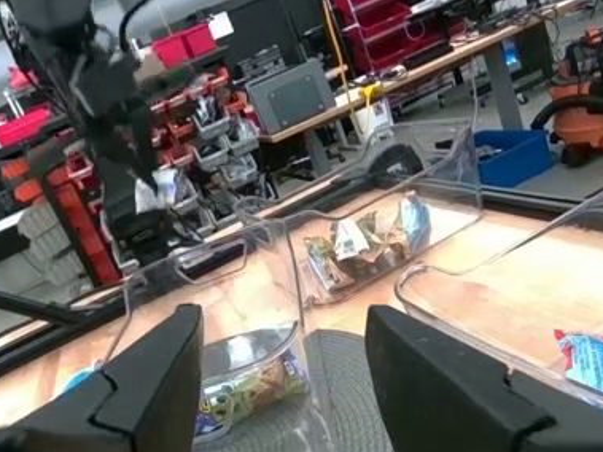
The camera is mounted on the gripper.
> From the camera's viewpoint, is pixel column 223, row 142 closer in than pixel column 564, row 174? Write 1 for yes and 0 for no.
1
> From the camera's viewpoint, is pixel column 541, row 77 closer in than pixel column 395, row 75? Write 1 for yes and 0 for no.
0
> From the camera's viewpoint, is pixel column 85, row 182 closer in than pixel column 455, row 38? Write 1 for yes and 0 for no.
1
